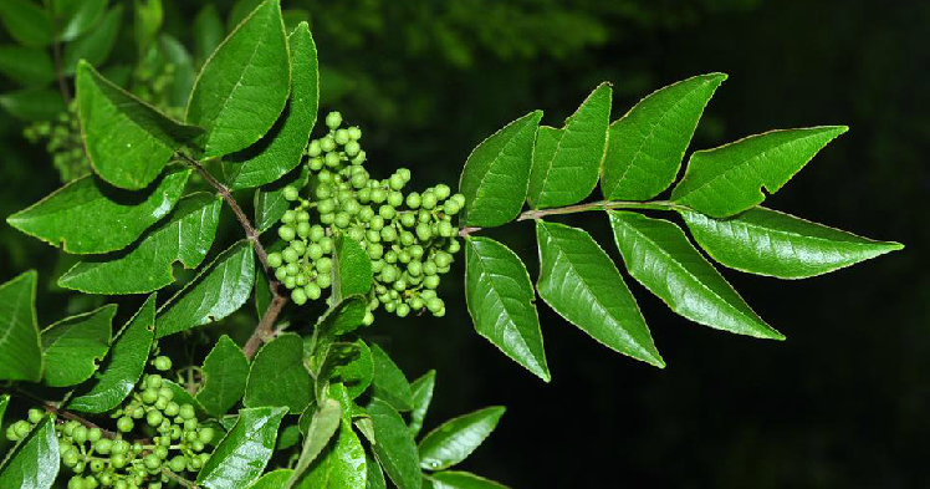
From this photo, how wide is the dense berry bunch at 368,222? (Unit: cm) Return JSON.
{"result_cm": 5.2}
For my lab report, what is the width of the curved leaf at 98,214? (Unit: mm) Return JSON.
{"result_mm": 21}
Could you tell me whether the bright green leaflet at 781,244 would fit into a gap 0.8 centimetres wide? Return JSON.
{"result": false}
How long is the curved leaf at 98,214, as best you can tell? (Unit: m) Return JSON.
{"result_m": 0.045}
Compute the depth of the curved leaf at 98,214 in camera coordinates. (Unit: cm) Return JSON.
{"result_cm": 38.3}
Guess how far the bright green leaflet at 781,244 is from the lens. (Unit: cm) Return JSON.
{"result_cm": 42.3}
